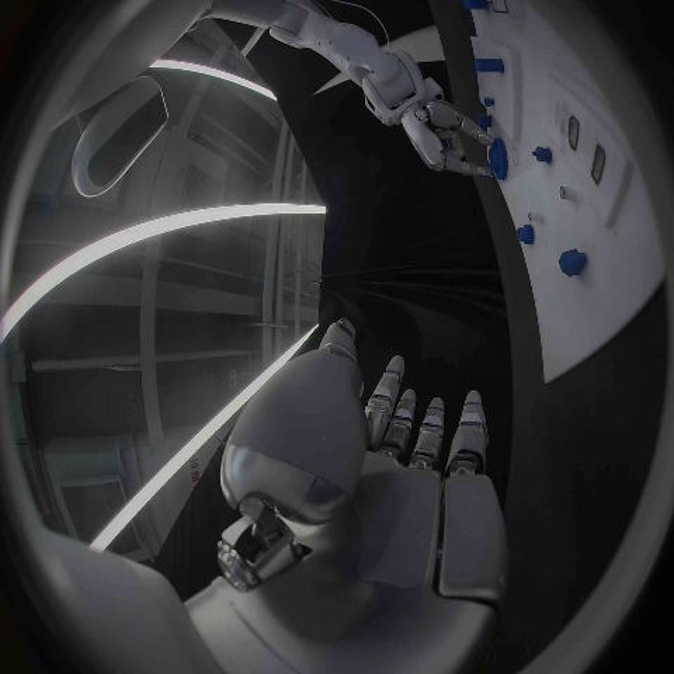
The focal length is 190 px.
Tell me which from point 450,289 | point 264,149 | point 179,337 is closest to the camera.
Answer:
point 450,289

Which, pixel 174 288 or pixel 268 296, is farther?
pixel 268 296

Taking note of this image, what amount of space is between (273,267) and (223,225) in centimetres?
78.8

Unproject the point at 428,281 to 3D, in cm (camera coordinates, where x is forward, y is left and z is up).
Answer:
(102.8, -52.8, 26.7)

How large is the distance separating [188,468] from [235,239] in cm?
228.3

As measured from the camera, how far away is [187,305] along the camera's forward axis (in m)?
1.66

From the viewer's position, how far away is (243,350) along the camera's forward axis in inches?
88.79

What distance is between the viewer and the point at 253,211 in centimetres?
154.3

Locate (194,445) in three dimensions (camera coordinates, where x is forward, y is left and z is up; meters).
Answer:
(1.154, 1.160, -0.691)

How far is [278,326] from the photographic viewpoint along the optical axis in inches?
87.80

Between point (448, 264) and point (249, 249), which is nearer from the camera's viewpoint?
point (448, 264)

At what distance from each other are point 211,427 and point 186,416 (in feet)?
3.26

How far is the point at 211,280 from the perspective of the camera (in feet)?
6.21

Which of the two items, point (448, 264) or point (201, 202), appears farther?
point (201, 202)

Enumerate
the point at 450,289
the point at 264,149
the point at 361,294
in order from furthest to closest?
the point at 264,149 → the point at 361,294 → the point at 450,289

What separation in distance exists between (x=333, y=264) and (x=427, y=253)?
0.78 meters

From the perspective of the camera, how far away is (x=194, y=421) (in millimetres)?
1877

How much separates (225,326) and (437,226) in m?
2.31

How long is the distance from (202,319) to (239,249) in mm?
835

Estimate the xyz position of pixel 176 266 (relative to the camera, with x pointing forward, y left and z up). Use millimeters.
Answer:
(1569, 1803, 634)

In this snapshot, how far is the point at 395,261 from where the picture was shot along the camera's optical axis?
1.25 meters

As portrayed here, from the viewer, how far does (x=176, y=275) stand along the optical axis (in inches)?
62.21

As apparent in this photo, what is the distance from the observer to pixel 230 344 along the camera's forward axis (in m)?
2.13
